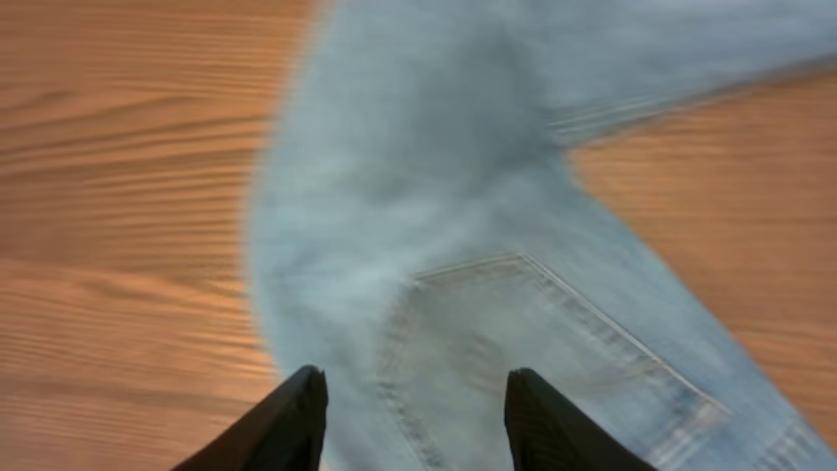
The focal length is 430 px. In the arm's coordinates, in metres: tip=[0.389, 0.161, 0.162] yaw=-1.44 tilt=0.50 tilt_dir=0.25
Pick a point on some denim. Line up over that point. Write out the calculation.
Denim: pixel (449, 272)
Going straight down, the gripper lands at: (433, 309)
Gap right in the picture ≈ 0.009 m
Gap up in the picture ≈ 0.023 m
Picture right, in the arm's axes = (cos(yaw), sin(yaw)) = (cos(-1.44), sin(-1.44)) = (0.130, -0.991)
Picture up, in the arm's axes = (-sin(yaw), cos(yaw)) = (0.991, 0.130)
Move = gap right * picture right + gap up * picture up = 0.009 * (0.130, -0.991) + 0.023 * (0.991, 0.130) = (0.024, -0.006) m
New position = tip + move = (0.389, 0.161) + (0.024, -0.006) = (0.413, 0.155) m
Length of the move = sqrt(0.024^2 + (-0.006)^2) = 0.025 m
Lined up already (within 0.02 m)? 0.025 >= 0.02, so no
